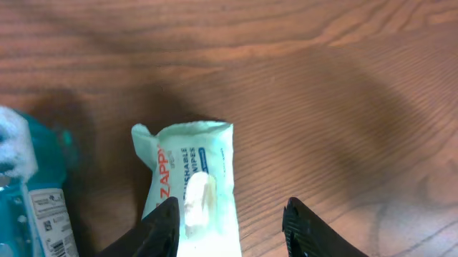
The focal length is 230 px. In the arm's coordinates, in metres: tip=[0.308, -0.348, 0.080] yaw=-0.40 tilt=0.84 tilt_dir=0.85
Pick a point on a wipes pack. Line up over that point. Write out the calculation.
Wipes pack: pixel (191, 168)
Where the gripper would land: (204, 209)
Error right in the image ≈ -0.007 m
Error up in the image ≈ 0.024 m
Image right, in the arm's axes = (cos(yaw), sin(yaw)) = (cos(-0.40), sin(-0.40)) = (0.921, -0.389)
Image up, in the arm's axes = (-sin(yaw), cos(yaw)) = (0.389, 0.921)
Move = error right * image right + error up * image up = -0.007 * (0.921, -0.389) + 0.024 * (0.389, 0.921) = (0.003, 0.025) m
Goal = tip + move = (0.308, -0.348) + (0.003, 0.025) = (0.311, -0.323) m
Length of the move = sqrt(0.003^2 + 0.025^2) = 0.025 m
Lined up before the move (within 0.02 m)? 0.025 >= 0.02, so no
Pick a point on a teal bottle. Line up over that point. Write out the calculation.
Teal bottle: pixel (39, 207)
Where the gripper would land: (204, 209)
Error right in the image ≈ -0.075 m
Error up in the image ≈ 0.001 m
Image right, in the arm's axes = (cos(yaw), sin(yaw)) = (cos(-0.40), sin(-0.40)) = (0.921, -0.389)
Image up, in the arm's axes = (-sin(yaw), cos(yaw)) = (0.389, 0.921)
Move = error right * image right + error up * image up = -0.075 * (0.921, -0.389) + 0.001 * (0.389, 0.921) = (-0.069, 0.030) m
Goal = tip + move = (0.308, -0.348) + (-0.069, 0.030) = (0.239, -0.318) m
Length of the move = sqrt((-0.069)^2 + 0.030^2) = 0.075 m
Lined up before the move (within 0.02 m)? 0.075 >= 0.02, so no
